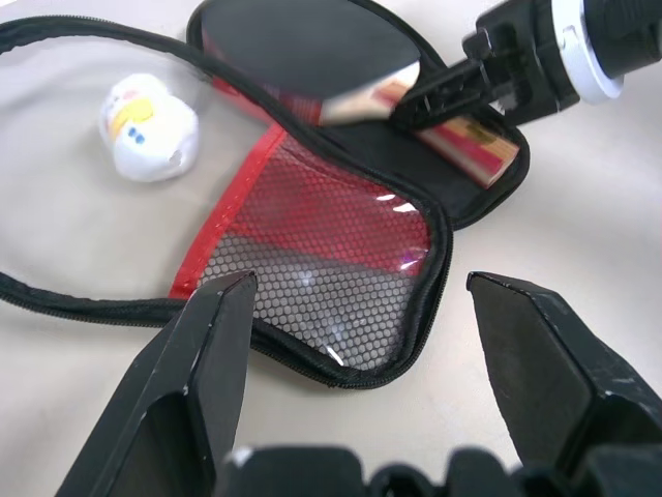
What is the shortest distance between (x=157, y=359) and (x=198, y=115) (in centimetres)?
19.1

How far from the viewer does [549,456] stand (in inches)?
2.68

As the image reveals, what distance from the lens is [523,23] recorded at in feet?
0.57

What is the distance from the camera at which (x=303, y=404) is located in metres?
0.17

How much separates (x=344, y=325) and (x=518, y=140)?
0.549ft

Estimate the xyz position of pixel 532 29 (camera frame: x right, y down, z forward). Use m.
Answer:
(0.086, -0.094, 0.172)

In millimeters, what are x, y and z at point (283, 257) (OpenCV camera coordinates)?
(-20, 3, 178)

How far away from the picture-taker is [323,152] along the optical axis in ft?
0.68

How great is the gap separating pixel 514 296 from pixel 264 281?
0.11 metres

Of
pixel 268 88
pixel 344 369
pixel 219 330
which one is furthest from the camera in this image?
pixel 268 88

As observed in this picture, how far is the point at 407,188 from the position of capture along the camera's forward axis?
204mm

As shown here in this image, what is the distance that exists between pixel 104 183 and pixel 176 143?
4.1 centimetres

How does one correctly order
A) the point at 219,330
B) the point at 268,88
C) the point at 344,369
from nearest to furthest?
the point at 219,330, the point at 344,369, the point at 268,88

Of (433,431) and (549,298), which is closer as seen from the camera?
(549,298)

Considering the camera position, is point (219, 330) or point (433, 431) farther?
point (433, 431)

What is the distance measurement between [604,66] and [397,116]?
0.342ft

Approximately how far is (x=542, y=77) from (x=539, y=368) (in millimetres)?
156

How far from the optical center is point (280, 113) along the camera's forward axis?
211mm

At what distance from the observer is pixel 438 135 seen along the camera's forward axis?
0.24m

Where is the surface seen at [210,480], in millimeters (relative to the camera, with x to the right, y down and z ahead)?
(-20, 38, 66)

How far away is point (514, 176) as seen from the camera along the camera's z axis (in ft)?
0.79

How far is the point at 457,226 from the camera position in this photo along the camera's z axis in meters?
0.22
